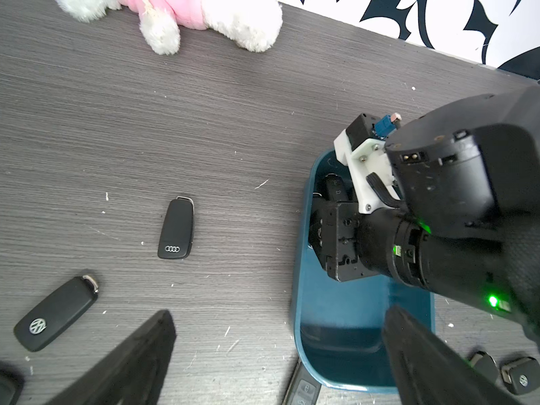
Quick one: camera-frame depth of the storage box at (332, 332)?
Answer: 290 mm
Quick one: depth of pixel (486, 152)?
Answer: 96 mm
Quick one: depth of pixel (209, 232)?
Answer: 291 mm
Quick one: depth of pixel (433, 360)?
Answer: 66 mm
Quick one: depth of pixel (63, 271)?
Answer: 251 mm
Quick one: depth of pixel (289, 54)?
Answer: 390 mm
